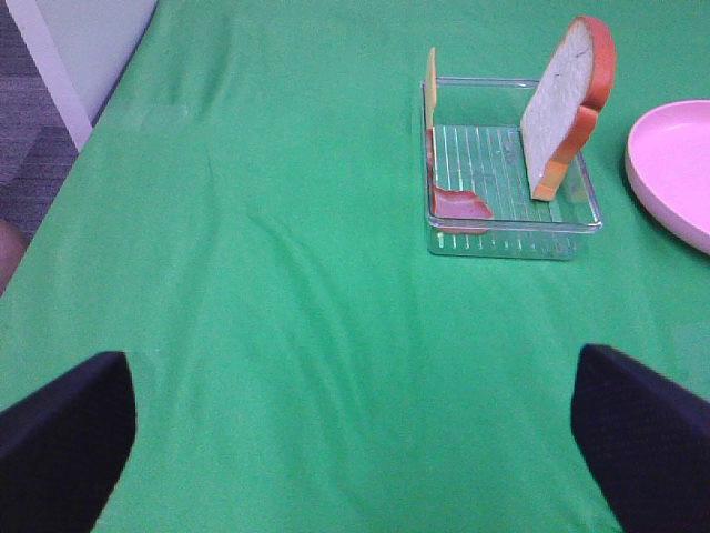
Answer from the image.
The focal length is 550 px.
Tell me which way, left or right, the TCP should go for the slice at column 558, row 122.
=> right
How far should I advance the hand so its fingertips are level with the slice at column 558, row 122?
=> around 36 centimeters
